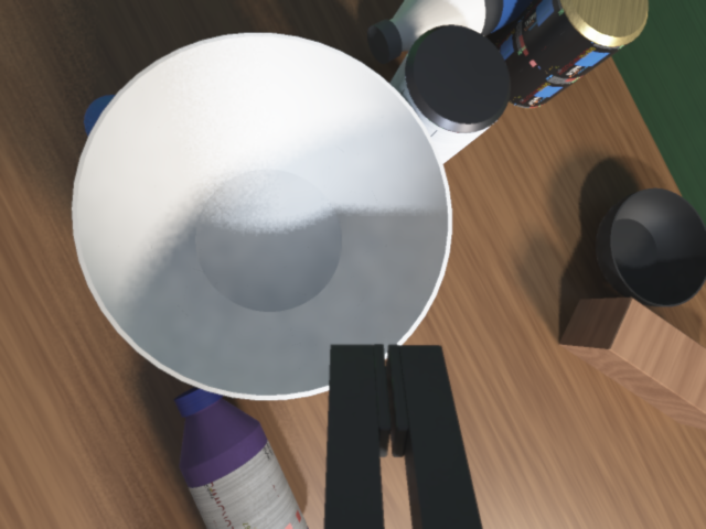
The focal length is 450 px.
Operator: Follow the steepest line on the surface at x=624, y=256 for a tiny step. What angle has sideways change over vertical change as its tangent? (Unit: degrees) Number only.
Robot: 90
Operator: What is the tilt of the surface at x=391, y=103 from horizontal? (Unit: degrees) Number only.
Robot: 87
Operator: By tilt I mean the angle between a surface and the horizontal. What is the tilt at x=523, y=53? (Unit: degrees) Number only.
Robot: 90
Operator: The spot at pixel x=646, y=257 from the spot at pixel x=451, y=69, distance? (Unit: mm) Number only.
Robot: 287
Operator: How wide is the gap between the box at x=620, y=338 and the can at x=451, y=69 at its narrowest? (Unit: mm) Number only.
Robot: 180
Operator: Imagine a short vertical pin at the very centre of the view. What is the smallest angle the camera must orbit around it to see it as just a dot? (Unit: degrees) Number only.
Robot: 14
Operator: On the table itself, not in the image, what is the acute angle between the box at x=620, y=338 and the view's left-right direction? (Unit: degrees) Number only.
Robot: 31
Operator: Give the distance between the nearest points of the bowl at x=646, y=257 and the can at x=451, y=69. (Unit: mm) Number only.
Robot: 149
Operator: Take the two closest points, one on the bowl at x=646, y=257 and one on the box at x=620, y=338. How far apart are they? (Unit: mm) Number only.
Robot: 14
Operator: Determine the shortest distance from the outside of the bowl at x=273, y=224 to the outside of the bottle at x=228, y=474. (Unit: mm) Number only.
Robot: 24
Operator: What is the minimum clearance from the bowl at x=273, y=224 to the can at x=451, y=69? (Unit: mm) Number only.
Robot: 7
